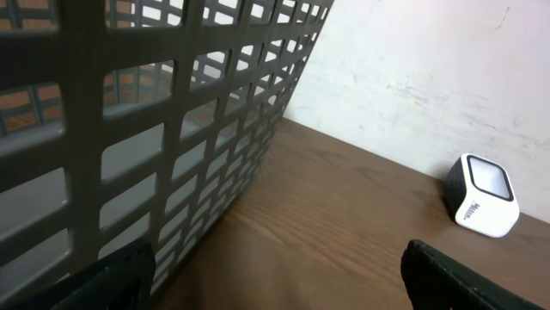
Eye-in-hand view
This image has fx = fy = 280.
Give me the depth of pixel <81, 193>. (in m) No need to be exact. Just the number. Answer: 0.08
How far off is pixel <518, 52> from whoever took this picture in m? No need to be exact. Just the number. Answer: 0.47
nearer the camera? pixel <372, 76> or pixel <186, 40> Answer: pixel <186, 40>
